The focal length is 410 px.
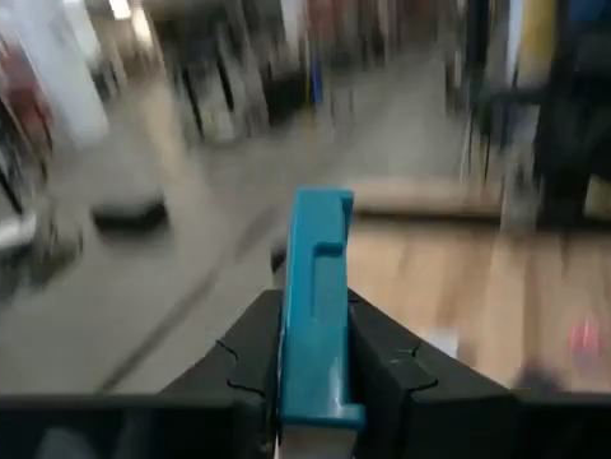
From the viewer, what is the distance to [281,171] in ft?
11.105

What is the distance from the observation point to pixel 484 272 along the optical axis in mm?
628

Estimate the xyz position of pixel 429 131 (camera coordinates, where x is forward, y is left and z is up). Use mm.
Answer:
(3313, -960, 760)

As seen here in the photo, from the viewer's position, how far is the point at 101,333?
1.992 m

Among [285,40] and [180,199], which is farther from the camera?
[285,40]

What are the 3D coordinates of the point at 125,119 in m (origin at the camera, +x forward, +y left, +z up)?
(4.957, 2.245, 1.373)

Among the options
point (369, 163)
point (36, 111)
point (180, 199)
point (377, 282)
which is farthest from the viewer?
point (36, 111)

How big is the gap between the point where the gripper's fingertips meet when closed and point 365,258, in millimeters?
611

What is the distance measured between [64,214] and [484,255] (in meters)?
3.687

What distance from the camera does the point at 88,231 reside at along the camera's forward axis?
3.126m

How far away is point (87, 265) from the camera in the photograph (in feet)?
8.687

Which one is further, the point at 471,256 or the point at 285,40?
the point at 285,40

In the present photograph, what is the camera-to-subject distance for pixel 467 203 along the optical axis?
30.48 inches

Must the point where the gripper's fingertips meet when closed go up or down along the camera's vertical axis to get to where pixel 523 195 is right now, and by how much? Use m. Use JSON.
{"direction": "up", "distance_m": 0.075}

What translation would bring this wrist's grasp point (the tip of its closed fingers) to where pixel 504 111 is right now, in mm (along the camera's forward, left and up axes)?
(391, -230, 157)

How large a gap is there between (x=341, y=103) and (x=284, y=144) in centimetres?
96.5

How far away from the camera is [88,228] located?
10.420ft

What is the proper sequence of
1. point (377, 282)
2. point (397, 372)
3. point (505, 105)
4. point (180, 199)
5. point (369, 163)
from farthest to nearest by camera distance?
point (180, 199)
point (369, 163)
point (377, 282)
point (505, 105)
point (397, 372)

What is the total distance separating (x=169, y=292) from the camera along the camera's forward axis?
220.2cm

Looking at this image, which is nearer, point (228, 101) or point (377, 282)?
point (377, 282)

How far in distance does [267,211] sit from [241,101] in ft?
6.491

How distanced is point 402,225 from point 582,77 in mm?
363

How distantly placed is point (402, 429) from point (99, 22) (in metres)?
5.440

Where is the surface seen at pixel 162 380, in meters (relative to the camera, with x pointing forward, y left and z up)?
(1.647, 0.592, -0.623)

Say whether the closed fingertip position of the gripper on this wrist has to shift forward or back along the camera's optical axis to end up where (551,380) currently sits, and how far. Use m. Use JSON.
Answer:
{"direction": "forward", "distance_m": 0.336}

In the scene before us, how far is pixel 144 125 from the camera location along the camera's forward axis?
504.3 centimetres

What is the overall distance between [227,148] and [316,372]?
4.290m
